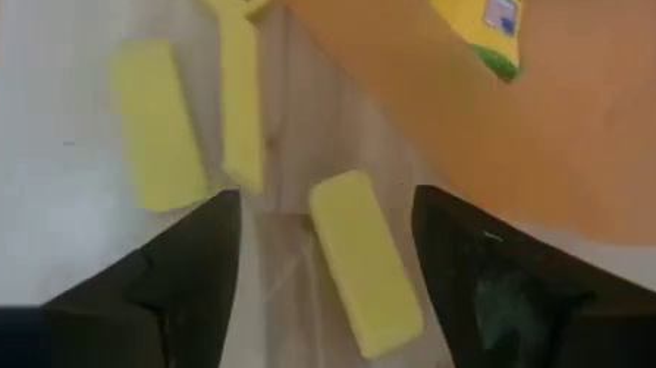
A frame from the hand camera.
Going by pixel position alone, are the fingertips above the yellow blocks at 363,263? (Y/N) Y
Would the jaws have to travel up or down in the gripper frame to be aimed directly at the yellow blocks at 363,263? down
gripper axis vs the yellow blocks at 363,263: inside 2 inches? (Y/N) Y
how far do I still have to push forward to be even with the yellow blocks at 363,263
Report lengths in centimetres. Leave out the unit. 3.1
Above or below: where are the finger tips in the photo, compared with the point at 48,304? above
